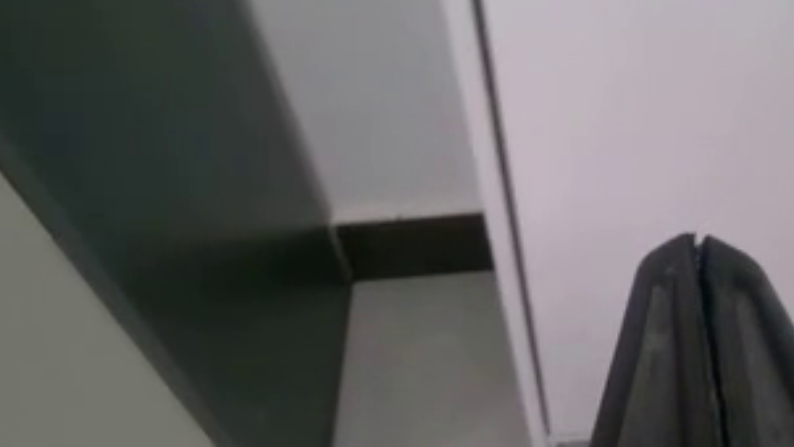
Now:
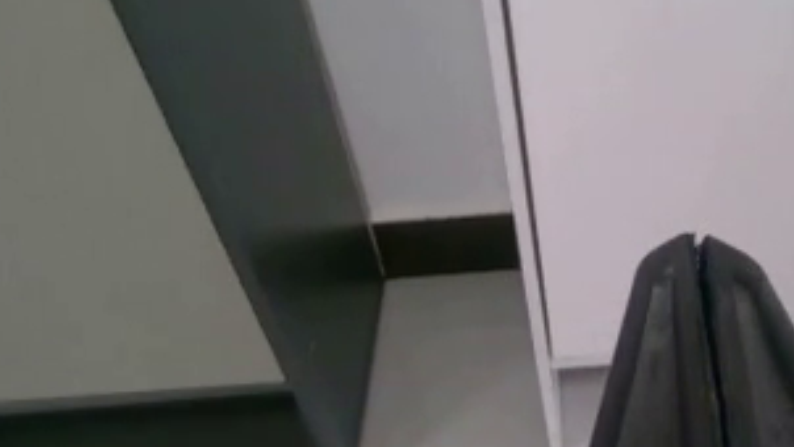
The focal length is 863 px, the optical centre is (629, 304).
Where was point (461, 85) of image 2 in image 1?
[434, 70]
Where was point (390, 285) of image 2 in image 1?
[359, 288]
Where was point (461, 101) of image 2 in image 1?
[435, 87]
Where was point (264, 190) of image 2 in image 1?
[186, 243]
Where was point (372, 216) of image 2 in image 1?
[333, 217]
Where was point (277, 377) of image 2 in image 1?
out of view
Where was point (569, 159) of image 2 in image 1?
[573, 231]
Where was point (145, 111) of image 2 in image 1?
[0, 189]
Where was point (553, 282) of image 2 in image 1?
[551, 358]
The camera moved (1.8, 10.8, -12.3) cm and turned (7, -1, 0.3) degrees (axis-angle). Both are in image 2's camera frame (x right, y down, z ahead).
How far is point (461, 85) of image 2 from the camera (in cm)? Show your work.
In image 1: (434, 70)
Lens distortion: small
Without the rotation = (434, 70) rotated by (-7, 1, -0.3) degrees = (454, 182)
Shift in y = 182 - 85 = 97 px
Pixels from centre = 182 - 304 = -122 px
Depth = (focal length × move down - pixels from centre × move ahead) / shift = (863 × 10.8 - (-122) × (-12.3)) / 97 = (9320.4 - 1500.6) / 97 = 7819.8 / 97 = 80.6 cm
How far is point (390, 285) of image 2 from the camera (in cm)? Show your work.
In image 1: (359, 288)
Lens distortion: small
Without the rotation = (359, 288) rotated by (-7, 1, -0.3) degrees = (374, 395)
Shift in y = 395 - 285 = 110 px
Pixels from centre = 395 - 304 = 91 px
Depth = (focal length × move down - pixels from centre × move ahead) / shift = (863 × 10.8 - 91 × (-12.3)) / 110 = (9320.4 - (-1119.3)) / 110 = 10439.7 / 110 = 94.9 cm
